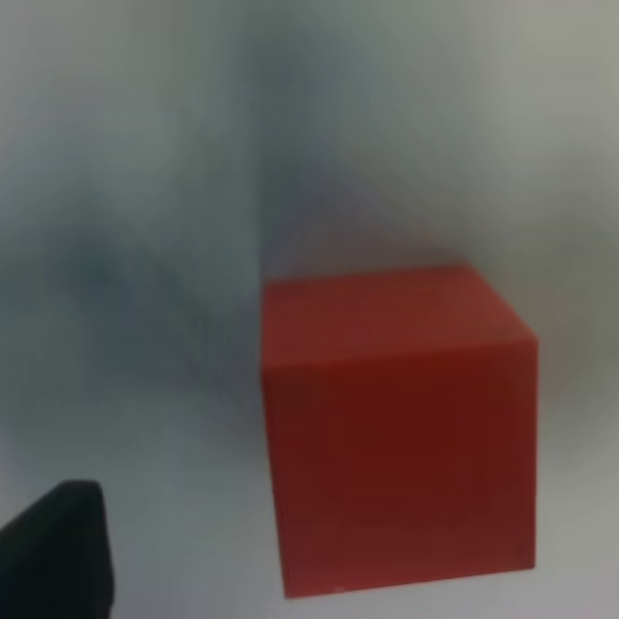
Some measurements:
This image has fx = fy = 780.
The width of the red block is 40 millimeters.
The real-world length of the red block comes to approximately 57 millimeters.
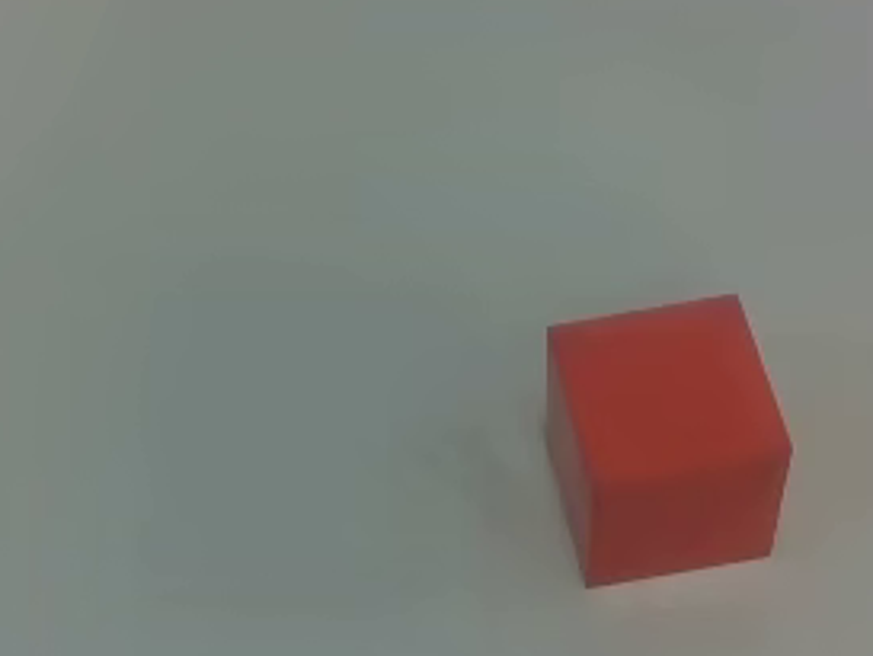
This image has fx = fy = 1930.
The width of the red cube is 46 millimeters.
